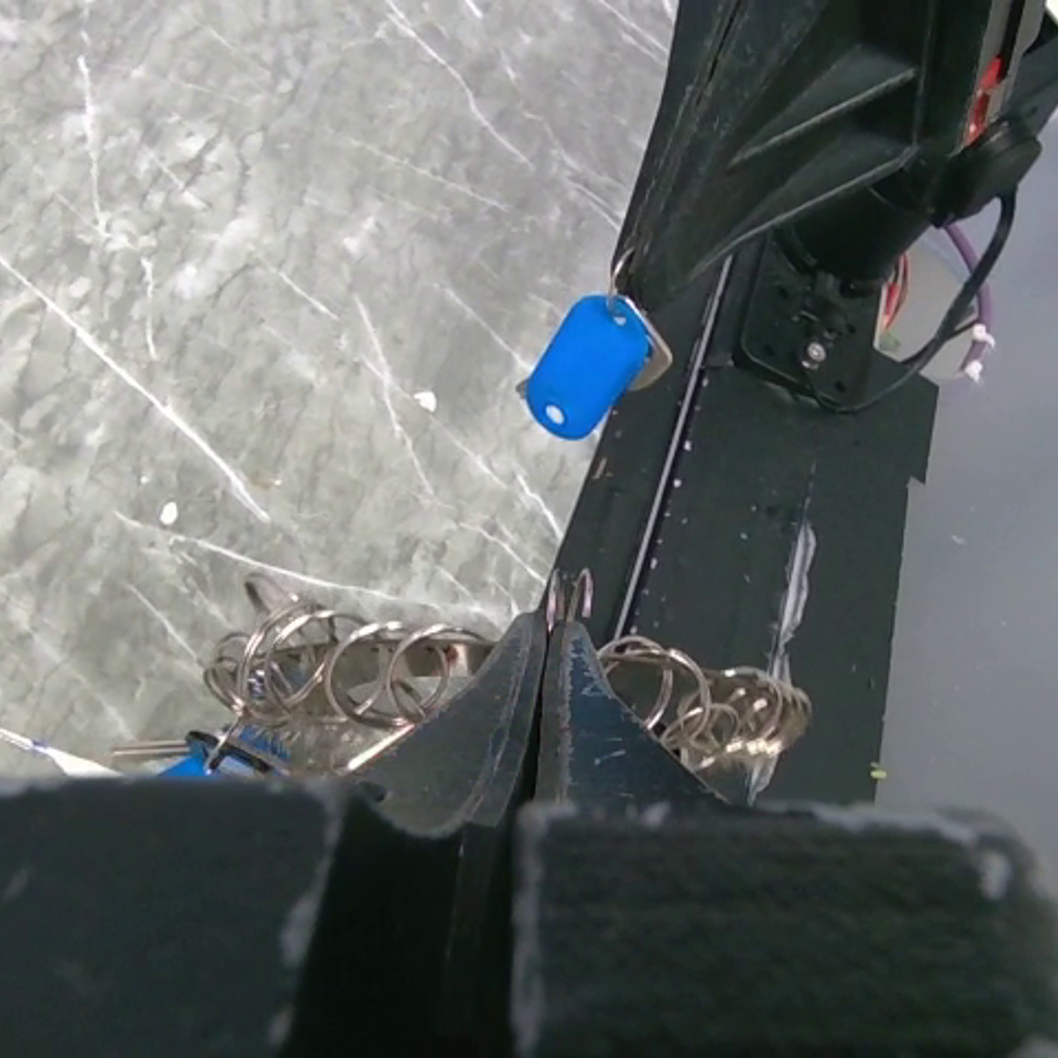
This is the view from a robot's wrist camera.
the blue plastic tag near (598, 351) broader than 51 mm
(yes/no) No
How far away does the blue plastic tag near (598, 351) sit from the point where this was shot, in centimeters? Approximately 20.3 cm
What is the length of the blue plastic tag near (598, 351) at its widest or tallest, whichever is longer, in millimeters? Approximately 37 mm
